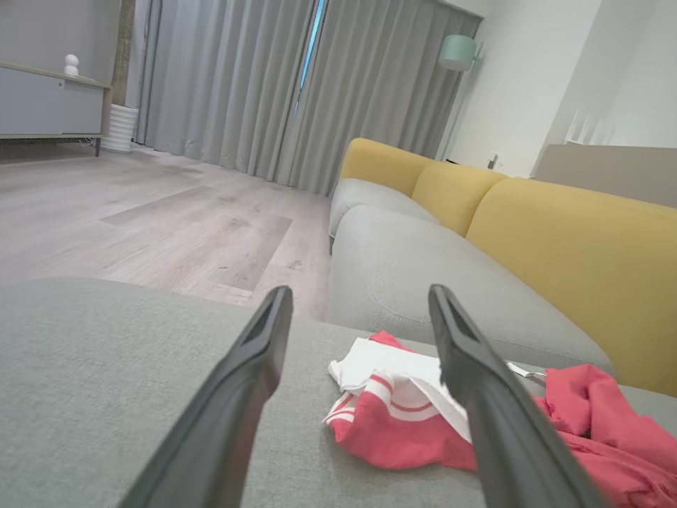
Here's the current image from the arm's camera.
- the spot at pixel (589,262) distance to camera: 0.86 metres.
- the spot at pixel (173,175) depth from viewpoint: 2.66 metres.
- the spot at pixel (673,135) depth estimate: 1.30 metres.
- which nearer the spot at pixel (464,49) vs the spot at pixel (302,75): The spot at pixel (464,49).
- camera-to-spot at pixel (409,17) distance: 3.26 metres.
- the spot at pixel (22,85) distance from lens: 1.75 metres.
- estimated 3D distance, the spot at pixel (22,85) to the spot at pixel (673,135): 2.99 metres.
